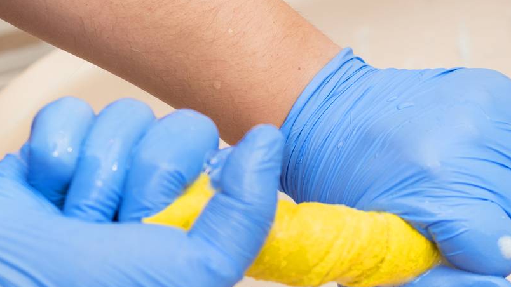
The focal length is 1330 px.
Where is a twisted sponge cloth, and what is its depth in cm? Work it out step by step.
Location: (322, 242)
Endpoints: (145, 218), (436, 263)
Span in pixels = √((436 − 145)² + (263 − 218)²) = 294 px
Real span ≈ 13.0 cm
Depth = focal length × real span / span in pixels = 1330 × 13.0 / 294 = 58.8 cm
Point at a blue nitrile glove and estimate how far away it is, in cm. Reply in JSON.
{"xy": [92, 232], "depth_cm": 53.0}
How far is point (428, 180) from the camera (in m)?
0.628
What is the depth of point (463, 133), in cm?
63.6
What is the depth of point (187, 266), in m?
0.533
